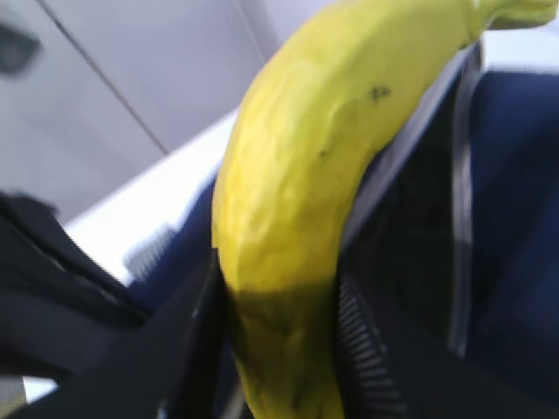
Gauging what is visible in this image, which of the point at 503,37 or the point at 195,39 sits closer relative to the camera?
the point at 503,37

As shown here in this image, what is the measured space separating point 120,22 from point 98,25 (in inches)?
1.58

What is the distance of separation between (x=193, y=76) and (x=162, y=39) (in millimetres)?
98

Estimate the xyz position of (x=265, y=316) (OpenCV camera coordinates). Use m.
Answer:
(-0.003, 0.026, 0.090)

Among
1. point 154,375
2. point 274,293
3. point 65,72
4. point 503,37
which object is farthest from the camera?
point 65,72

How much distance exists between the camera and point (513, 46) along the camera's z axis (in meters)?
0.447

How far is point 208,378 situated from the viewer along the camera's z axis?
9.2 cm

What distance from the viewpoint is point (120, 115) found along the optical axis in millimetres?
849

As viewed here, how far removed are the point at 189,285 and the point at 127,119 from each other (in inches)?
32.79

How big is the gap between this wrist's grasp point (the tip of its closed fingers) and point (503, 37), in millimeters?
457

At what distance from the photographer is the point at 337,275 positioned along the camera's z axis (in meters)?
0.104

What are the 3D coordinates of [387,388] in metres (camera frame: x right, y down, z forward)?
(0.016, 0.030, 0.066)

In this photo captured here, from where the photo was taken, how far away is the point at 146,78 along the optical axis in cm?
84.6

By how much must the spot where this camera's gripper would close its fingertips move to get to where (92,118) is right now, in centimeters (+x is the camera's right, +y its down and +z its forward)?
(-35.9, -16.9, 70.1)

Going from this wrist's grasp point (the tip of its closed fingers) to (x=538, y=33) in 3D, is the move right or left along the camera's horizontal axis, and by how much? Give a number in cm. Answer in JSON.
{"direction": "right", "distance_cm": 26.6}

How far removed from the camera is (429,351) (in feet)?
0.242

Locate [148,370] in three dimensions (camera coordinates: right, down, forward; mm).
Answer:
(-21, 28, 68)

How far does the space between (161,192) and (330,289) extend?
0.452 meters

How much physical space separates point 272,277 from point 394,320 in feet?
0.083

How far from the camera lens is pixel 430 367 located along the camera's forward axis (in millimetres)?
69

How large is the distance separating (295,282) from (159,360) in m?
0.030

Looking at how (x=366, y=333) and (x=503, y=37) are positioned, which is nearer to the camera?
(x=366, y=333)

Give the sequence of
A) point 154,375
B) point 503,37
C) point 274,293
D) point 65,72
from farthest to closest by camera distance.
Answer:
1. point 65,72
2. point 503,37
3. point 274,293
4. point 154,375

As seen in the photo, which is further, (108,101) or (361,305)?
(108,101)

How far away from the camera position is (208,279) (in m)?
0.100

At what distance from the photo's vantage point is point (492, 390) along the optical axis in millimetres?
62

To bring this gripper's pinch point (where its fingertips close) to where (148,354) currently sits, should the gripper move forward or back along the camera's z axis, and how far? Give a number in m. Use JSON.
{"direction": "back", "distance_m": 0.049}
